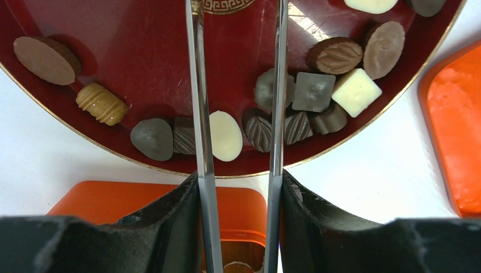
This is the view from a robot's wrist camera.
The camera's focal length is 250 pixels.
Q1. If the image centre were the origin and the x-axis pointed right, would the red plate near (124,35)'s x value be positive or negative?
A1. negative

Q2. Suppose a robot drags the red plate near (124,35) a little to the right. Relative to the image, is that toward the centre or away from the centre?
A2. toward the centre

